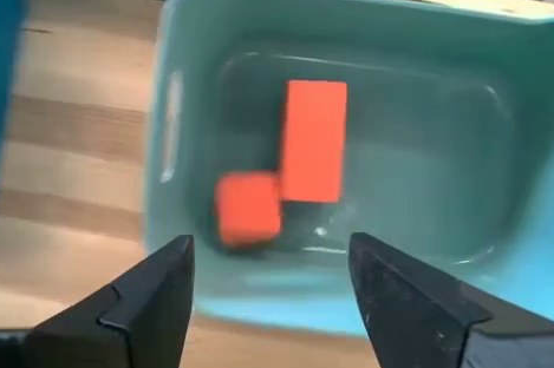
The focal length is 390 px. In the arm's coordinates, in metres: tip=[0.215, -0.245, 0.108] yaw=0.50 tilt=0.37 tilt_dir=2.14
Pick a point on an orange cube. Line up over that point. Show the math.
Orange cube: at (247, 207)
Going straight down, the gripper lands at: (264, 221)
Offset right in the picture ≈ -0.008 m
Offset up in the picture ≈ 0.008 m
Picture right, in the arm's axes = (cos(yaw), sin(yaw)) = (cos(0.50), sin(0.50)) = (0.878, 0.479)
Picture up, in the arm's axes = (-sin(yaw), cos(yaw)) = (-0.479, 0.878)
Move = offset right × picture right + offset up × picture up = -0.008 × (0.878, 0.479) + 0.008 × (-0.479, 0.878) = (-0.011, 0.003) m
New position = tip + move = (0.215, -0.245) + (-0.011, 0.003) = (0.204, -0.242) m
Distance to move = √((-0.011)² + 0.003²) = 0.011 m
Lined up already (within 0.02 m)? 0.011 < 0.02, so yes
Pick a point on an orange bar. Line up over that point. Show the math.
Orange bar: at (313, 138)
Going straight down, the gripper lands at: (264, 221)
Offset right in the picture ≈ 0.025 m
Offset up in the picture ≈ 0.042 m
Picture right, in the arm's axes = (cos(yaw), sin(yaw)) = (cos(0.50), sin(0.50)) = (0.878, 0.479)
Picture up, in the arm's axes = (-sin(yaw), cos(yaw)) = (-0.479, 0.878)
Move = offset right × picture right + offset up × picture up = 0.025 × (0.878, 0.479) + 0.042 × (-0.479, 0.878) = (0.002, 0.049) m
New position = tip + move = (0.215, -0.245) + (0.002, 0.049) = (0.217, -0.196) m
Distance to move = √(0.002² + 0.049²) = 0.049 m
Lined up already (within 0.02 m)? 0.049 ≥ 0.02, so no
